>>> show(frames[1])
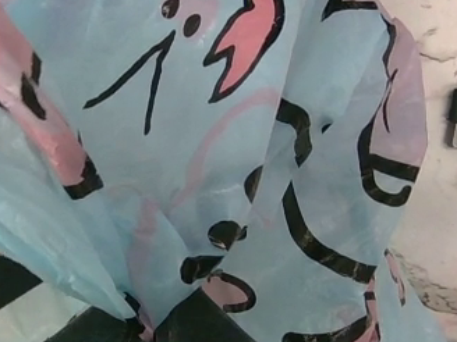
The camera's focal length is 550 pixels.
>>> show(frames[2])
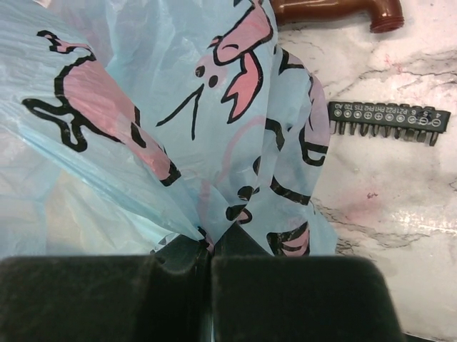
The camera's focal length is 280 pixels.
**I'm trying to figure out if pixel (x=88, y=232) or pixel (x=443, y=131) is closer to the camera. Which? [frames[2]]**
Pixel (x=443, y=131).

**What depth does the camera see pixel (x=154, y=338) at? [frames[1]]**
0.09 m.

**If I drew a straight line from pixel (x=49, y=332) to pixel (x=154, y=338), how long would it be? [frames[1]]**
0.25 m.

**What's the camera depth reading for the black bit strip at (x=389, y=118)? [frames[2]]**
0.19 m.

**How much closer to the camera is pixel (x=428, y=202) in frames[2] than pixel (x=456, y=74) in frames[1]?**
0.03 m.

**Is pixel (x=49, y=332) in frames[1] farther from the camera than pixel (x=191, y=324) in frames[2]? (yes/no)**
Yes.

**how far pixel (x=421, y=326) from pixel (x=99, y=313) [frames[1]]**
0.18 m.

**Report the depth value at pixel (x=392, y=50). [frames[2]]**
0.20 m.

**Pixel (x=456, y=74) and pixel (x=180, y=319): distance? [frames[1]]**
0.18 m.

